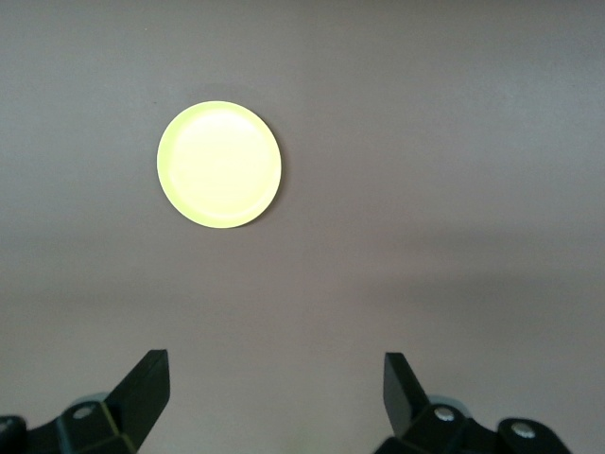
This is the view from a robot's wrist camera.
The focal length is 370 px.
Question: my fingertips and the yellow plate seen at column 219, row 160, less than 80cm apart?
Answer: yep

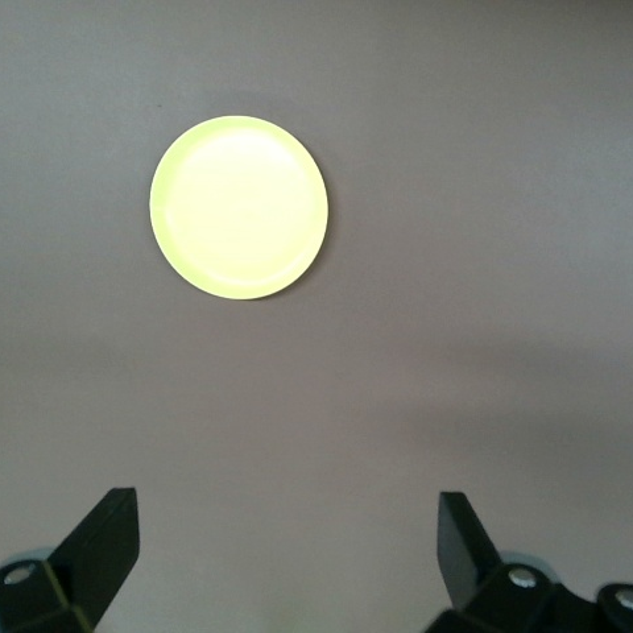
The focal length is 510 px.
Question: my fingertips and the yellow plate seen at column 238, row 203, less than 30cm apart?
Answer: nope

